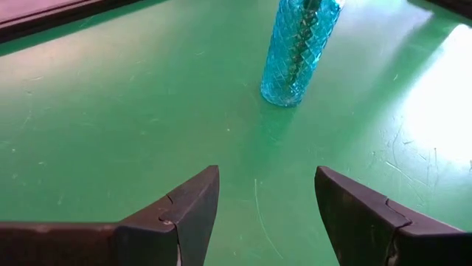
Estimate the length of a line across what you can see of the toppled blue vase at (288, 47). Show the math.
True size: about 5.0 cm
Edges: (271, 43), (320, 55)
Apparent size = sqrt((320 - 271)^2 + (55 - 43)^2) = 50 px
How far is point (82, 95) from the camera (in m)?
0.260
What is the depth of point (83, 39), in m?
0.312
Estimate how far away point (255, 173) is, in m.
0.232
